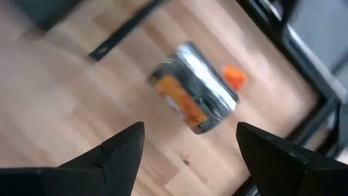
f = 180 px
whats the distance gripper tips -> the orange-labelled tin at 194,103 Approximately 81 mm.
